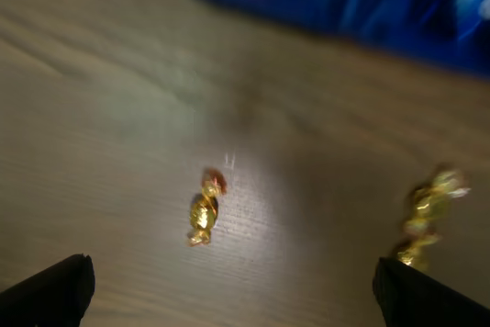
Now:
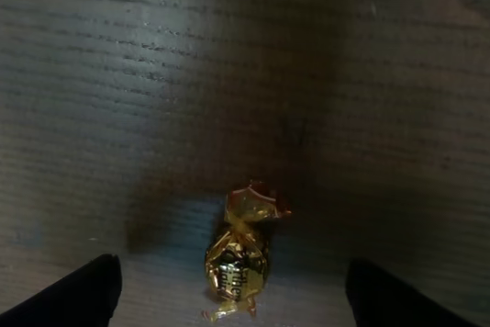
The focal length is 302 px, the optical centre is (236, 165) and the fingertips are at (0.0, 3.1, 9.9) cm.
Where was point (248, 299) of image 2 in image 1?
[209, 230]
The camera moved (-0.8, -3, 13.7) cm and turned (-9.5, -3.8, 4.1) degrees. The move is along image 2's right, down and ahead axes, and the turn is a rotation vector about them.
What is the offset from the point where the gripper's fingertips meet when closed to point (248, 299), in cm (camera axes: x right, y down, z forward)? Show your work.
In image 1: (209, 230)
Lens distortion: small
Without the rotation = (209, 230) rotated by (9.5, 3.8, -4.1) degrees = (232, 180)
Disparity in y = 180 − 299 = -119 px
Pixels from centre = 180 − 165 = 15 px
Depth = (focal length × move down − pixels from centre × move ahead) ÷ disparity = (302 × (-3) − 15 × 13.7) ÷ (-119) = (-906 − 205.5) ÷ (-119) = -1111.5 ÷ (-119) = 9.3 cm
Right of the camera = (x − centre x) × depth ÷ focal length = (248 − 236) × 9.3 ÷ 302 = 0.4 cm
Down from the camera = (y − centre y) × depth ÷ focal length = (299 − 165) × 9.3 ÷ 302 = 4.1 cm
Offset = (right, down, depth) − fingertips = (0.4, 4.1, 9.3) − (0.0, 3.1, 9.9) = (0.4, 1.0, -0.6) cm
Is that point where the fingertips would close? yes
